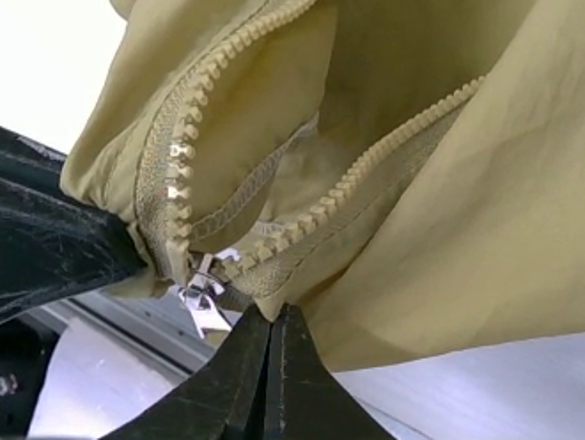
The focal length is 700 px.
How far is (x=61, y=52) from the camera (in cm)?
39.2

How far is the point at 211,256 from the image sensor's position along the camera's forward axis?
148 mm

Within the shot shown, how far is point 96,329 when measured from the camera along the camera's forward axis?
1.172 ft

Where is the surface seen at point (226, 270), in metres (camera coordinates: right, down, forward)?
(-0.014, 0.011, 0.145)

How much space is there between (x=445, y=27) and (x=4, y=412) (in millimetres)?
309

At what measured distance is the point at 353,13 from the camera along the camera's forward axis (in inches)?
10.13

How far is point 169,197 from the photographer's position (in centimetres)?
13.1

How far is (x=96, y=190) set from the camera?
0.13 metres

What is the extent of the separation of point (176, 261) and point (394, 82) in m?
0.16

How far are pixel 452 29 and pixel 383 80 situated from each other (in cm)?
3.3

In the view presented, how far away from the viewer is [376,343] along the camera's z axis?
188 millimetres

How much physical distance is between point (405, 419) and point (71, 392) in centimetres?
17.8

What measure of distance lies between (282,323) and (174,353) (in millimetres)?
224

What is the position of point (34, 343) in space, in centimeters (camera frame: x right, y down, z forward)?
(-14.0, 6.7, 37.7)

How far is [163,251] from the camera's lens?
0.13 m

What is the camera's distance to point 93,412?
13.92 inches

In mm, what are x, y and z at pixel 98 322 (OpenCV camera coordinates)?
(-101, 53, 364)
